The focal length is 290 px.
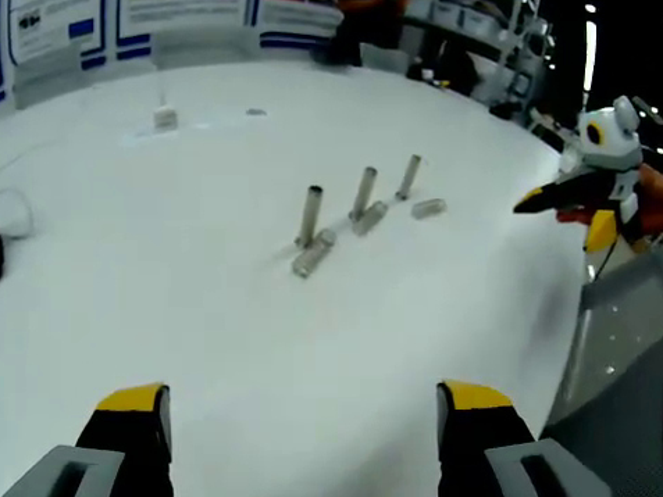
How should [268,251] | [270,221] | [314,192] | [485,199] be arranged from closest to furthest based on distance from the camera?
[314,192] < [268,251] < [270,221] < [485,199]

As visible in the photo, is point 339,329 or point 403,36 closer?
point 339,329

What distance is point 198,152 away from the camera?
345 millimetres

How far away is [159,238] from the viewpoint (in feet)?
0.74

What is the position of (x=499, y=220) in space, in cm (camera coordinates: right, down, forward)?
(25.2, -4.2, 38.8)

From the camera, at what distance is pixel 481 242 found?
1.081 ft

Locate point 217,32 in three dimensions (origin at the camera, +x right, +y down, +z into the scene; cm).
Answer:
(-37.8, -77.3, 78.1)

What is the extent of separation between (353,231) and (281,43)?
239.7 cm

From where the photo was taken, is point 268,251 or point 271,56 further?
point 271,56

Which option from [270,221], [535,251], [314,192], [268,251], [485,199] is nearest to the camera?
[314,192]

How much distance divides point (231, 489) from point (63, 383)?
127 mm

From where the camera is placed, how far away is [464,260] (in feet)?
0.97

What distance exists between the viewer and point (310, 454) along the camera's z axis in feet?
0.45

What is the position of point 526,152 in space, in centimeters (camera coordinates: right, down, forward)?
(71.1, -34.2, 85.4)

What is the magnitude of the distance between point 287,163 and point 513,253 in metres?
0.32

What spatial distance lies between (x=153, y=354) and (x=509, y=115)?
193.2 cm

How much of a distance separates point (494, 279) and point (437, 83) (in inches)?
61.95

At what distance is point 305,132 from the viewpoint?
0.45 metres

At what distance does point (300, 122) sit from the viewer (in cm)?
48.0

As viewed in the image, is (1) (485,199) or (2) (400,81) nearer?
(1) (485,199)

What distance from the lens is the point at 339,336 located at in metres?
0.20

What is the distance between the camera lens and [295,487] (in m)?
0.12

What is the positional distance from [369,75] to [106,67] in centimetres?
163.4
